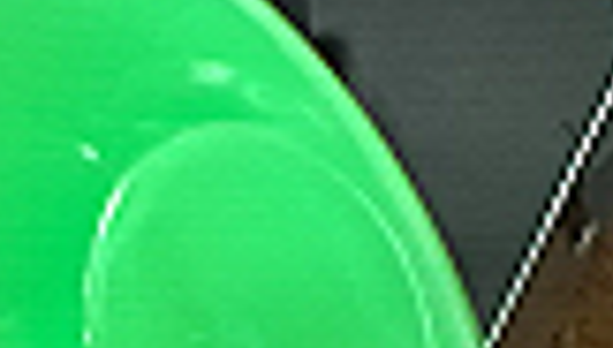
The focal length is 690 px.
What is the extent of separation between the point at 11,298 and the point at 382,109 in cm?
34.4

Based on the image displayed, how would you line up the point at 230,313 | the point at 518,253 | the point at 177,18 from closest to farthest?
1. the point at 177,18
2. the point at 230,313
3. the point at 518,253

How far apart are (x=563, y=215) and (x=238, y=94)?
335 mm

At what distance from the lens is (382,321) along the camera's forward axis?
148 millimetres

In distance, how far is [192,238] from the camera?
0.171 metres

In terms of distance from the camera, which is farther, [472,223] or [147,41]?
[472,223]

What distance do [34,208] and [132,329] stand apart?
4.0cm

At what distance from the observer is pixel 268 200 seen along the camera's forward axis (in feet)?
0.524

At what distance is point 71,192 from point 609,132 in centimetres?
34.0

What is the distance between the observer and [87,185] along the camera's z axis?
18.2cm

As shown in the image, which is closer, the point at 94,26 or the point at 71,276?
the point at 94,26

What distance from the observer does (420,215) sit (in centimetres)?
9.9

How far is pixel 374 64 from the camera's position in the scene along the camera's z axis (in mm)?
501

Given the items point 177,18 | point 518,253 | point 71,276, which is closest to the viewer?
point 177,18

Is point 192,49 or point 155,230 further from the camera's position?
point 155,230

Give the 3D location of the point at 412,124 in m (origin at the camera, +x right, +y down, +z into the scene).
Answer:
(0.075, -0.034, 0.481)

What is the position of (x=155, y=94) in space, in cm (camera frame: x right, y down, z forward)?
(-3.5, -1.8, 16.5)

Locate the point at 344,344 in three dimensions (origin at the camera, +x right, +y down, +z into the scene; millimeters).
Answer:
(9, 39, 153)

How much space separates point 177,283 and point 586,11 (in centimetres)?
34.5

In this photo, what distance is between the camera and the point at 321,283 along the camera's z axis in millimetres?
155

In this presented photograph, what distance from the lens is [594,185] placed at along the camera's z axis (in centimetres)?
44.2

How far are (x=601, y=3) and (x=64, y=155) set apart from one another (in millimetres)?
352

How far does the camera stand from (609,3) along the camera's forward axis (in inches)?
16.24
